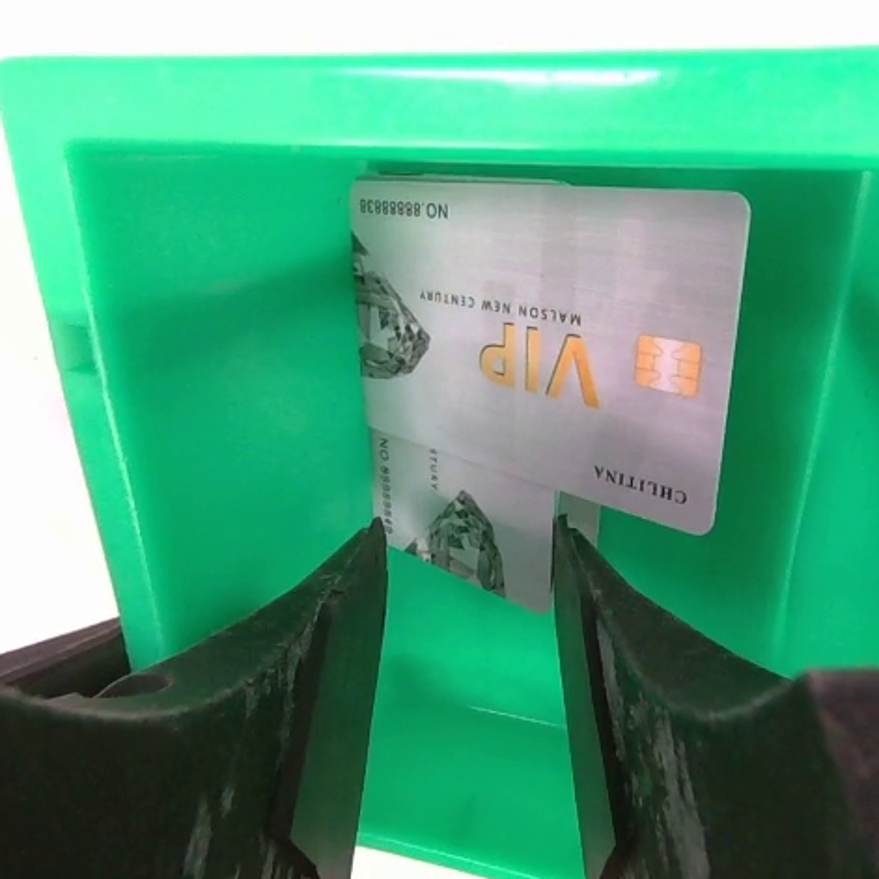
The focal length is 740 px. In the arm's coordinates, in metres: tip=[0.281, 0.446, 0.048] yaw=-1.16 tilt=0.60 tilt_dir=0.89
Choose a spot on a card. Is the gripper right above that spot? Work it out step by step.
Card: at (549, 327)
Where the gripper would land: (484, 522)
Error right in the image ≈ 0.016 m
Error up in the image ≈ 0.043 m
Image right, in the arm's axes = (cos(yaw), sin(yaw)) = (cos(-1.16), sin(-1.16)) = (0.399, -0.917)
Image up, in the arm's axes = (-sin(yaw), cos(yaw)) = (0.917, 0.399)
Move = error right × image right + error up × image up = 0.016 × (0.399, -0.917) + 0.043 × (0.917, 0.399) = (0.046, 0.002) m
Target = tip + move = (0.281, 0.446) + (0.046, 0.002) = (0.327, 0.448) m
Distance to move = √(0.046² + 0.002²) = 0.046 m
Lined up (within 0.02 m)? 0.046 ≥ 0.02, so no
